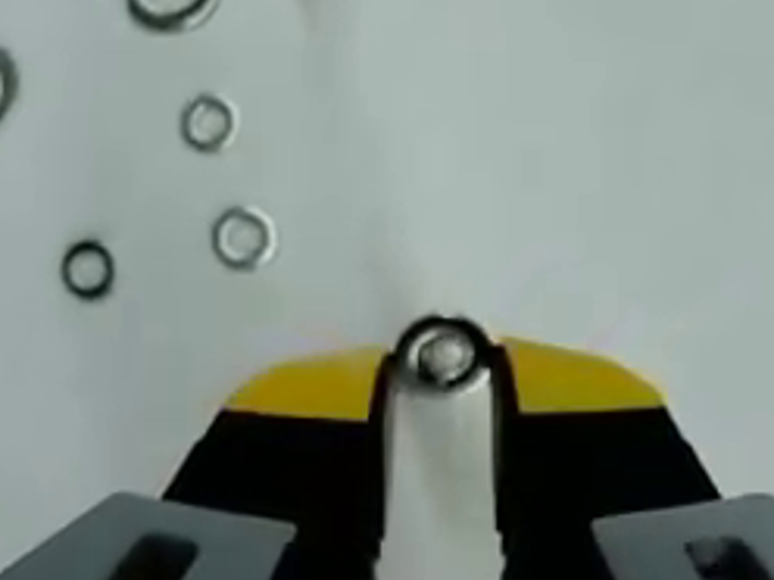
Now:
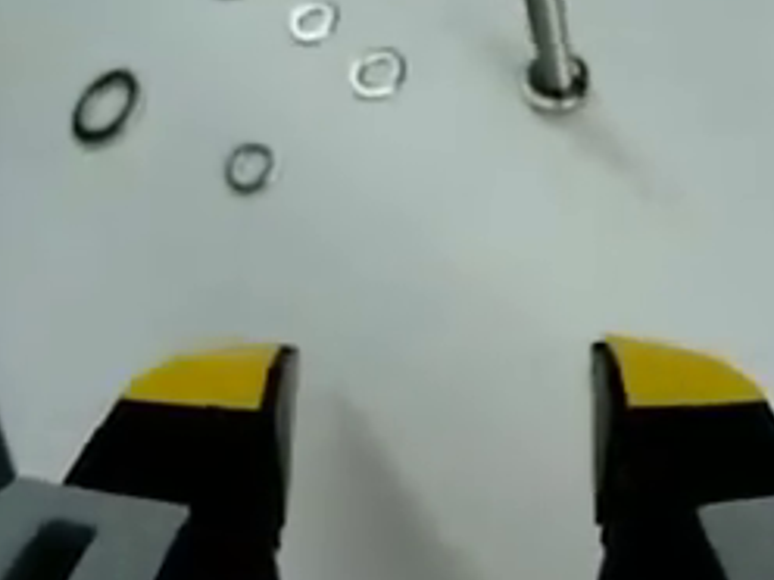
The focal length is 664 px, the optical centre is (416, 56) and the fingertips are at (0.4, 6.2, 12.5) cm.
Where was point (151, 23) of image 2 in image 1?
[55, 7]
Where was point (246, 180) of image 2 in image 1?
[80, 282]
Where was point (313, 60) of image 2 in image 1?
[192, 173]
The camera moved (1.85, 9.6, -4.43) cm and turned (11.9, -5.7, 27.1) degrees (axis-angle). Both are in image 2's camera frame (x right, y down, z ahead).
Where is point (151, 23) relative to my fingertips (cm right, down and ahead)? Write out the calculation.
Match in image 1: (55, 7)
Lens distortion: large, but it has little effect on this depth
Without the rotation = (55, 7) rotated by (-11.9, 5.7, -27.1) degrees = (173, 293)
Shift in y = 293 − 23 = 270 px
Pixels from centre = 293 − 56 = 237 px
Depth = (focal length × move down − pixels from centre × move ahead) / shift = (664 × 9.6 − 237 × (-4.43)) / 270 = (6374.4 − (-1049.91)) / 270 = 7424.31 / 270 = 27.5 cm
Right of the camera ≈ -11.6 cm
Down from the camera ≈ -1.4 cm
Offset = (right, down, depth) − fingertips = (-11.6, -1.4, 27.5) − (0.4, 6.2, 12.5) = (-12.0, -7.6, 15.0) cm
Is that point where the fingertips would close? no
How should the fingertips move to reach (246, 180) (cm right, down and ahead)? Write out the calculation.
Match in image 1: (80, 282)
Lens distortion: too large to triangulate
Depth ≈ 20.2 cm
Right of the camera ≈ -5.4 cm
Down from the camera ≈ 3.9 cm
Offset = (right, down, depth) − fingertips = (-5.4, 3.9, 20.2) − (0.4, 6.2, 12.5) = (-5.8, -2.3, 7.7) cm
Is that point where the fingertips would close? no
